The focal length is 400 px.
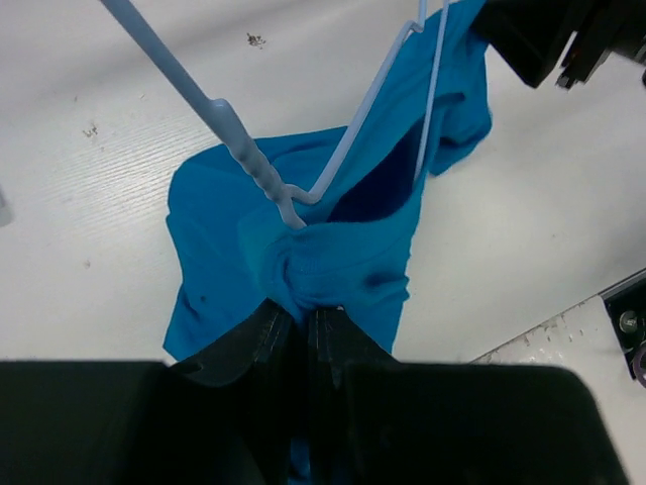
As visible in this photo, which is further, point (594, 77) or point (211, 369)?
point (594, 77)

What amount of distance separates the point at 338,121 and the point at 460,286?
0.240 meters

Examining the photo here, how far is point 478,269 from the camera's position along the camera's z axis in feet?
1.550

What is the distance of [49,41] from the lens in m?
0.396

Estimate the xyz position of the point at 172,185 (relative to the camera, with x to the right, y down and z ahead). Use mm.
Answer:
(-151, -65, 406)

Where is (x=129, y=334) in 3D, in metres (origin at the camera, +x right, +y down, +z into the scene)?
(-0.200, 0.091, 0.415)

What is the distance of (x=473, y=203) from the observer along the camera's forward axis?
1.540 ft

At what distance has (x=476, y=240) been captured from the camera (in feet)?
1.547

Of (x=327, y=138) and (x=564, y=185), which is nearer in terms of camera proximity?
(x=327, y=138)

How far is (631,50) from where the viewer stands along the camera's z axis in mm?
222

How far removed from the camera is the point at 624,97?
0.497 meters

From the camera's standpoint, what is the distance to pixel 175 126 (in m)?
0.416

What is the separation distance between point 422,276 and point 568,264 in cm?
19.6

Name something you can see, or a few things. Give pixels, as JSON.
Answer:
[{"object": "light-blue wire hanger", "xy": [337, 157]}]

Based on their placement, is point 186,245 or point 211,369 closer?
point 211,369

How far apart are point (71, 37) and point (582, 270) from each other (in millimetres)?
643

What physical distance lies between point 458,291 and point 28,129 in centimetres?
49.7

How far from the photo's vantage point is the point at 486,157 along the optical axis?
471 millimetres
